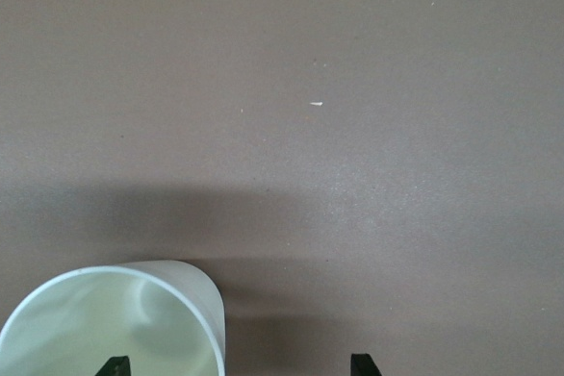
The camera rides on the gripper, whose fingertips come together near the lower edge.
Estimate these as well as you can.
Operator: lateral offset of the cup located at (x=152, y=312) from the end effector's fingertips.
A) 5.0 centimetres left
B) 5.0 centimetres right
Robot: A
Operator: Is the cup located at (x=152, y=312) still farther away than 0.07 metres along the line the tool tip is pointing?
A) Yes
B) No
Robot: B
